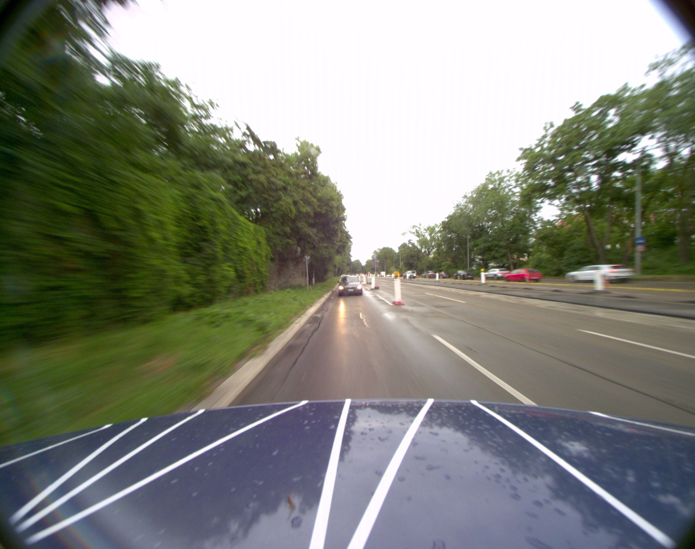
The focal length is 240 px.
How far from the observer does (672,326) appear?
6.31 metres

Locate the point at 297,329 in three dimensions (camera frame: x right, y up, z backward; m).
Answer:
(-1.48, -1.51, -7.03)

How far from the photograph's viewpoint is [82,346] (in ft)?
16.4

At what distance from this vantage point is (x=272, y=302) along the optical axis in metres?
10.1

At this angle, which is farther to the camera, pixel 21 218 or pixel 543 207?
pixel 543 207

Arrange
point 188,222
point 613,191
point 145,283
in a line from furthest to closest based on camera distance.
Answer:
point 613,191 > point 188,222 > point 145,283

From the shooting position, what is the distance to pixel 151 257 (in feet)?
20.7

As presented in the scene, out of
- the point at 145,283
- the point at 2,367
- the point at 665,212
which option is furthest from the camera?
the point at 665,212

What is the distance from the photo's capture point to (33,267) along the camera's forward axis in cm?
422

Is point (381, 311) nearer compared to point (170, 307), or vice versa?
point (170, 307)

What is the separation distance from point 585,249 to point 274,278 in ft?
107

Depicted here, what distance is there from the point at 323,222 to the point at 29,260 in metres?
24.9

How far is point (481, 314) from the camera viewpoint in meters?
8.69

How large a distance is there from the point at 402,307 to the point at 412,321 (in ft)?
10.6

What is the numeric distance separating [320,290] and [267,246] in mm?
7237

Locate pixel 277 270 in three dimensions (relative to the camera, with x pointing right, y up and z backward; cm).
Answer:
(-569, 51, -1949)

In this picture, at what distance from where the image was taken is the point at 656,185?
2065 centimetres

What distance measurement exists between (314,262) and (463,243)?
39826mm

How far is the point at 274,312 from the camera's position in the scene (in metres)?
8.50

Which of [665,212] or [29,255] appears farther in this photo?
[665,212]

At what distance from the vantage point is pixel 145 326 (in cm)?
615

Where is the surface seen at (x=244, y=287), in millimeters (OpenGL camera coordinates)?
(-4760, -466, -11104)

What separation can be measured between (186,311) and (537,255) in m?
39.8
